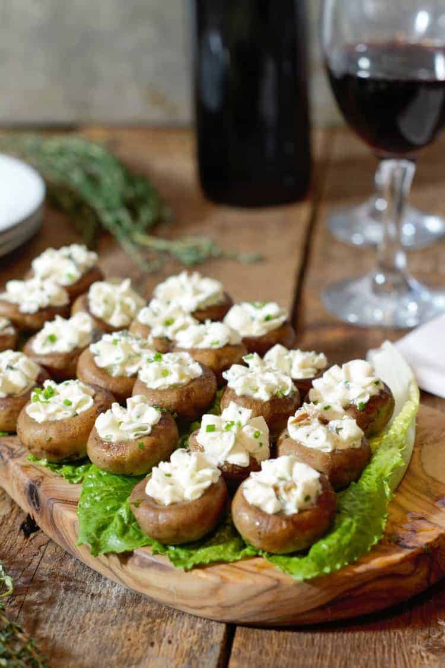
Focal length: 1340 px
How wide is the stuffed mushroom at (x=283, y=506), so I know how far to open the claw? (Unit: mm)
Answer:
Looks like 43 millimetres.
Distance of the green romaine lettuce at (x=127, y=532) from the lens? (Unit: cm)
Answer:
That's 58.7 centimetres.
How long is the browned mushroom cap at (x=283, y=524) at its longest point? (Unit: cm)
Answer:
Best guess, 4.1 centimetres.
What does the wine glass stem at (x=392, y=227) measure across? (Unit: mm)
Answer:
Looks like 10 millimetres.
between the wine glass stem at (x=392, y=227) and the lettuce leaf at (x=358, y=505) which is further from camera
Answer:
The wine glass stem is the farther one.
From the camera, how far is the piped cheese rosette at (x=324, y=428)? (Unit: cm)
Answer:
Maybe 60.5 centimetres.
